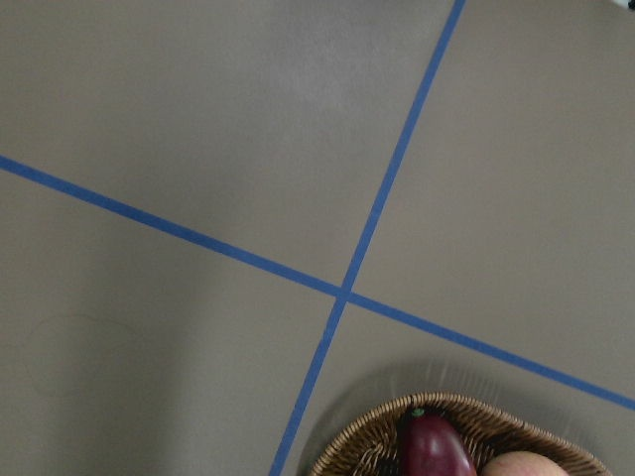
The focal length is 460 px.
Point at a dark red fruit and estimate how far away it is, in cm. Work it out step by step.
Pixel: (431, 445)
Edges: (400, 442), (461, 442)
Apparent span = 461 - 400 = 61 px
True span ≈ 5.2 cm
Distance from the camera = focal length · true span / apparent span = 460 · 5.2 / 61 = 39.2 cm
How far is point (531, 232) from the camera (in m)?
0.467
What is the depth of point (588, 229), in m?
0.480
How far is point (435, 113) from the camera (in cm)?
45.9
